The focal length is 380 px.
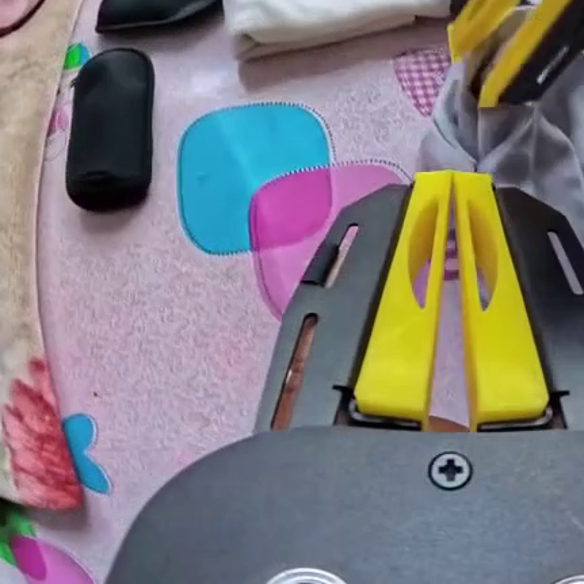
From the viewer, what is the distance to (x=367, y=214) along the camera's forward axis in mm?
100

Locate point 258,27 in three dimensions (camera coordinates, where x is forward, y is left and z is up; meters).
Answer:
(0.267, 0.043, 0.206)

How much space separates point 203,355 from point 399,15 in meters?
0.320

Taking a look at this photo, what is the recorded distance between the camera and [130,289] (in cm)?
31.0

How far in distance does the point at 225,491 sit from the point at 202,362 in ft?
0.797

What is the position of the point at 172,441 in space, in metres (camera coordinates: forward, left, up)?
(0.298, 0.098, -0.117)

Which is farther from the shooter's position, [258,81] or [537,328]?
[258,81]

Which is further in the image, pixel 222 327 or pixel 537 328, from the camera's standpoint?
pixel 222 327

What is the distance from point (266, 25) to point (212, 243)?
0.590 feet

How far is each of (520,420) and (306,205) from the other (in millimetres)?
245

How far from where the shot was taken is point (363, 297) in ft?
0.276

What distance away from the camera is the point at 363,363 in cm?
7.6

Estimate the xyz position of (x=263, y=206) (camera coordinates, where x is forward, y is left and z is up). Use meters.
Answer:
(0.292, 0.023, 0.063)

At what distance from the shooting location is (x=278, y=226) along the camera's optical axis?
0.288 metres

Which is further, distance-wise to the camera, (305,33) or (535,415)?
(305,33)

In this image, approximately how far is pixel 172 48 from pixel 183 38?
0.014 metres

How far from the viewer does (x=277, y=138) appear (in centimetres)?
29.5

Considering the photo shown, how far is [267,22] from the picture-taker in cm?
26.6

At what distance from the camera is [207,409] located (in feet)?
0.965

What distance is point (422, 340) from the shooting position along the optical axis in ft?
0.245

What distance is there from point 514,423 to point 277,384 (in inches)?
1.79
